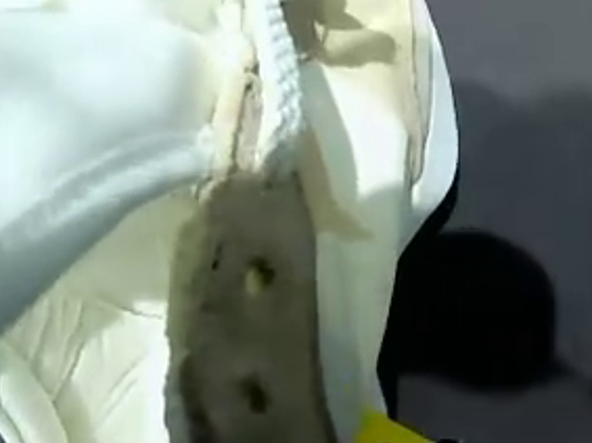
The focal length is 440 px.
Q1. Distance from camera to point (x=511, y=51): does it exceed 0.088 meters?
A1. yep

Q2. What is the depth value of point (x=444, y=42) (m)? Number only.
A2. 0.178

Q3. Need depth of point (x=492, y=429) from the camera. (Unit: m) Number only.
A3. 0.157

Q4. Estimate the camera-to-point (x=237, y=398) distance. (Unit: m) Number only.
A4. 0.068

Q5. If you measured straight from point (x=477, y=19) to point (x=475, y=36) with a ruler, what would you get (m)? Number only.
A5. 0.009

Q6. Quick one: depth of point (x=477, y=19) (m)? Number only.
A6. 0.173

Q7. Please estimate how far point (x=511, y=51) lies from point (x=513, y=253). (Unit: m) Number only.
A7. 0.089

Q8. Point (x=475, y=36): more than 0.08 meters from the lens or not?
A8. yep

